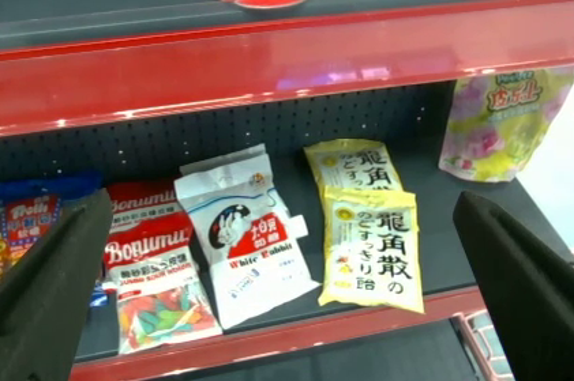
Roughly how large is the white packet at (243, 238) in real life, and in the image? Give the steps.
Real span ≈ 20.7 cm
Endpoints: (215, 167), (271, 308)
Span in pixels = √((271 - 215)² + (308 - 167)²) = 152 px
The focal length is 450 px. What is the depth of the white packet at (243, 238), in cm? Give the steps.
Distance = focal length · real span / span in pixels = 450 · 20.7 / 152 = 61.3 cm
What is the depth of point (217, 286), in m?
0.58
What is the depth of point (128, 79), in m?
0.23
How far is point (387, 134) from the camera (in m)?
0.75
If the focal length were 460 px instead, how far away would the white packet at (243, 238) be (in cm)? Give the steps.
Distance = focal length · real span / span in pixels = 460 · 20.7 / 152 = 62.6 cm
